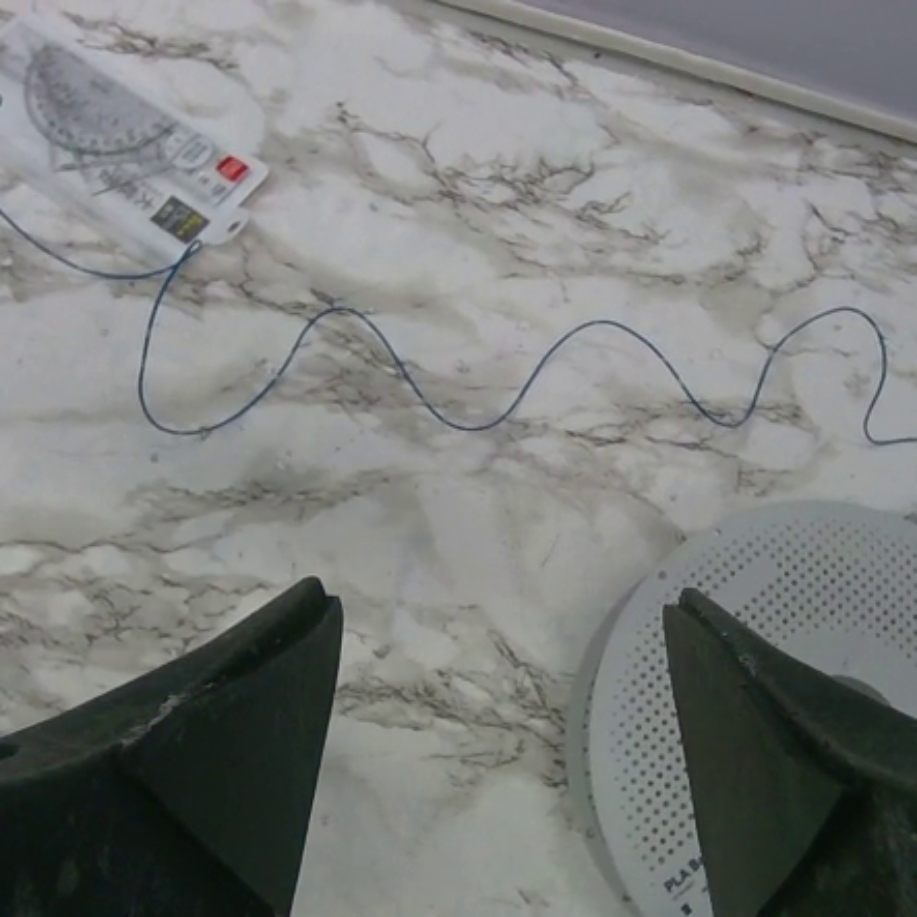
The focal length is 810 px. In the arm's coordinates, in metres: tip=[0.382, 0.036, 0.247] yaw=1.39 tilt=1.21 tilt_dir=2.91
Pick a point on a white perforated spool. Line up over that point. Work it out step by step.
White perforated spool: at (843, 584)
Where the gripper would land: (464, 714)
Gap right in the image ≈ 0.153 m
Gap up in the image ≈ 0.044 m
Image right, in the arm's axes = (cos(yaw), sin(yaw)) = (cos(1.39), sin(1.39)) = (0.180, 0.984)
Image up, in the arm's axes = (-sin(yaw), cos(yaw)) = (-0.984, 0.180)
Move = gap right × image right + gap up × image up = 0.153 × (0.180, 0.984) + 0.044 × (-0.984, 0.180) = (-0.016, 0.158) m
Goal = tip + move = (0.382, 0.036) + (-0.016, 0.158) = (0.366, 0.194) m
Distance to move = √((-0.016)² + 0.158²) = 0.159 m
Lined up before the move (within 0.02 m)? 0.159 ≥ 0.02, so no
